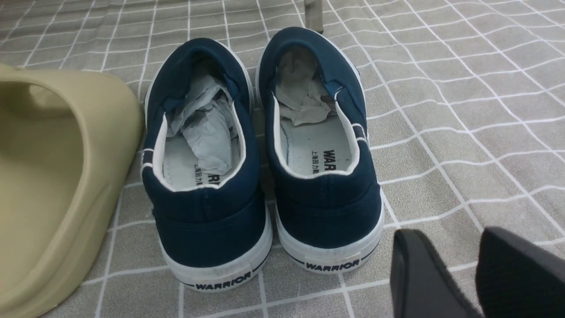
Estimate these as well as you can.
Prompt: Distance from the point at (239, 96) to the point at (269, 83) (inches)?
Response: 1.0 in.

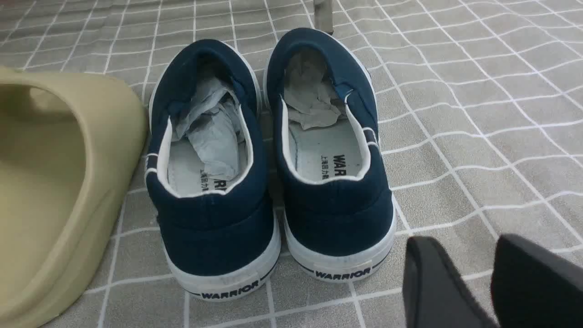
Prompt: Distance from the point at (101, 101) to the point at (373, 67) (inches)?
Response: 10.5 in.

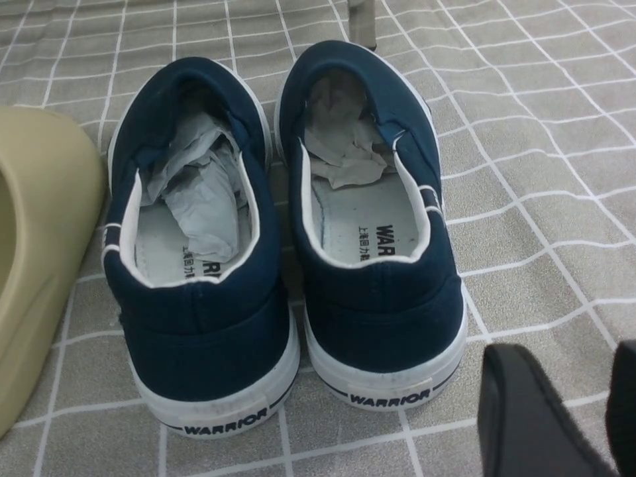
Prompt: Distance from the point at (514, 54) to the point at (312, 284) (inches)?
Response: 13.0 in.

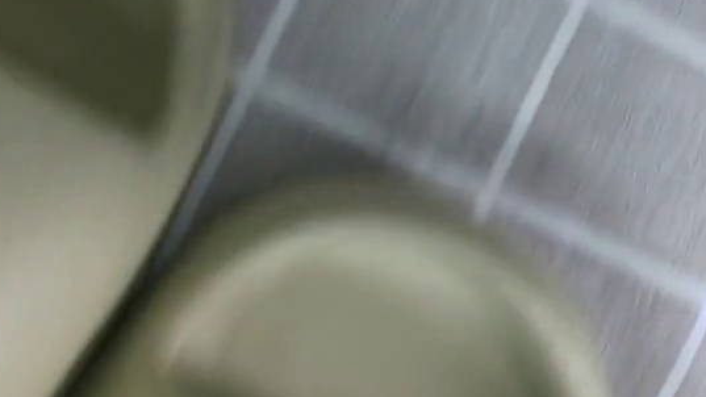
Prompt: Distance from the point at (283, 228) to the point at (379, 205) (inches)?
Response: 0.7 in.

